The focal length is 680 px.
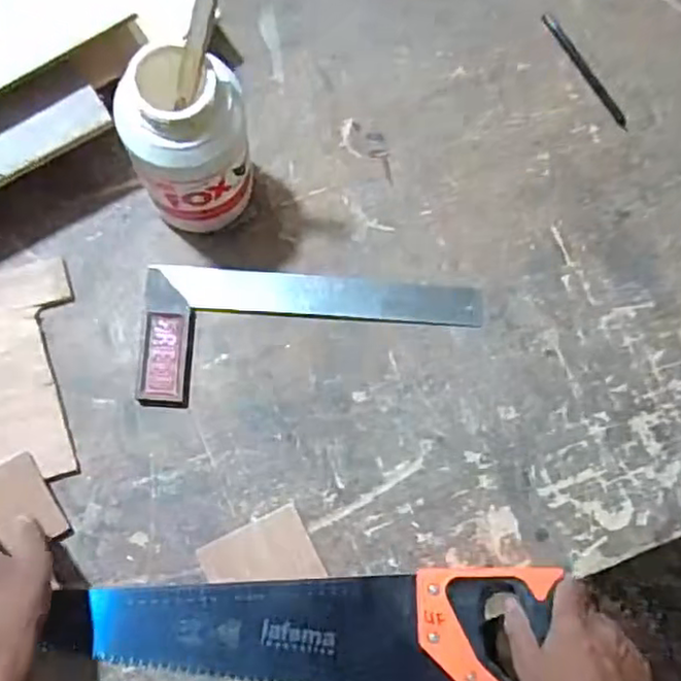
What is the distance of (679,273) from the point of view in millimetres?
653

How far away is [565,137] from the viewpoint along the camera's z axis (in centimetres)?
67.9

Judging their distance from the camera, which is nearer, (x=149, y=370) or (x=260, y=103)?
(x=149, y=370)

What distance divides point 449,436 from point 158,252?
30.9 cm

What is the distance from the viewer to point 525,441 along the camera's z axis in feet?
1.991

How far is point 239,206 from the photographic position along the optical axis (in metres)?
0.630

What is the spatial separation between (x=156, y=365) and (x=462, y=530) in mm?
305

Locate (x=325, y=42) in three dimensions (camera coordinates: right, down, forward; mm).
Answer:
(-17, -284, 687)

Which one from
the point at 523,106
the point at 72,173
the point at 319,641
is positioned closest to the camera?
the point at 319,641

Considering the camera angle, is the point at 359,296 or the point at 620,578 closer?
the point at 359,296

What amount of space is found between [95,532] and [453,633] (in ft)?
1.032

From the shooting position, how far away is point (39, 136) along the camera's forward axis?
1.903ft

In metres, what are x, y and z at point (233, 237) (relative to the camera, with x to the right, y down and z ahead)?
(-0.099, -0.092, 0.627)

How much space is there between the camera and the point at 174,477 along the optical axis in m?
0.575

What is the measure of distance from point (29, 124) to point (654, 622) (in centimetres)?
137.8

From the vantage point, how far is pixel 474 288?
63.5 centimetres

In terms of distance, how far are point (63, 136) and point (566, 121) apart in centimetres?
46.0

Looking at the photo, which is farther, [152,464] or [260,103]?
[260,103]

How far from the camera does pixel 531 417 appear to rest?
61.1cm

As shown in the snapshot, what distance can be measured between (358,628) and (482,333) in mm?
283

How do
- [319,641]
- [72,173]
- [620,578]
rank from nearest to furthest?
[319,641] < [72,173] < [620,578]

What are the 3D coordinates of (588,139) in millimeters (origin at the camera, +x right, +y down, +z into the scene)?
(235, -188, 680)

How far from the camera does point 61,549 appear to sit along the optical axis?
1.813 ft
